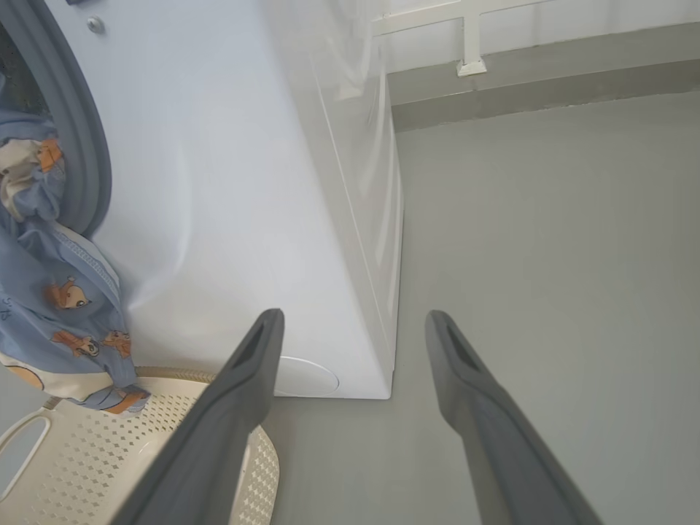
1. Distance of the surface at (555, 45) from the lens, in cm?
98.9 cm
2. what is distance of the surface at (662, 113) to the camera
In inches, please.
30.5 in
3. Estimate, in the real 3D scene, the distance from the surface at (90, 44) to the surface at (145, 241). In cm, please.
15.5 cm
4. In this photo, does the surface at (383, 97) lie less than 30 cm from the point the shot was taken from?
no
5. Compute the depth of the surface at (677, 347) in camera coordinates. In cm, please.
42.8 cm
